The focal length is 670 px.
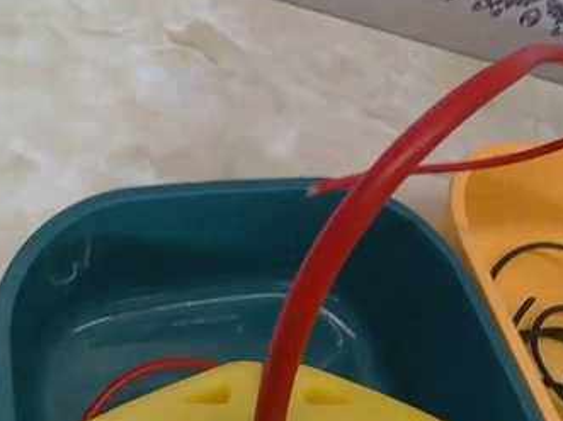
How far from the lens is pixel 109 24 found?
1.151 feet

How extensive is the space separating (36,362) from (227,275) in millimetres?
80

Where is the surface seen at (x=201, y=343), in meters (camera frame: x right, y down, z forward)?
(-0.031, 0.052, 0.267)

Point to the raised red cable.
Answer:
(358, 209)

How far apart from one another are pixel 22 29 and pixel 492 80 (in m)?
0.312

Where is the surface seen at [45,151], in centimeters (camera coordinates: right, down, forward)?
(-10.5, -2.6, 29.4)

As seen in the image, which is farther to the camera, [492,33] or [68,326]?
[492,33]

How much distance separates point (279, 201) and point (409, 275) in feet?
0.198

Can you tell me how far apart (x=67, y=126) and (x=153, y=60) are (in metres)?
0.067

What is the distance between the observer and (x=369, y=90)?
39.4cm

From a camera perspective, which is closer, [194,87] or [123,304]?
[123,304]

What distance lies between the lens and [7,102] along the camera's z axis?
30.1 centimetres

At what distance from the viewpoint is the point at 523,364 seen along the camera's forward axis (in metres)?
0.236

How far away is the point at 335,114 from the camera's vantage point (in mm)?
373

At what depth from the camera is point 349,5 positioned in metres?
0.418

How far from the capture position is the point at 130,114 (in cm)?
32.2

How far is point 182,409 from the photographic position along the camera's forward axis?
3.09 inches

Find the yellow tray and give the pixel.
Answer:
[495, 252]

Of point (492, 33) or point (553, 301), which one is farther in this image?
point (492, 33)
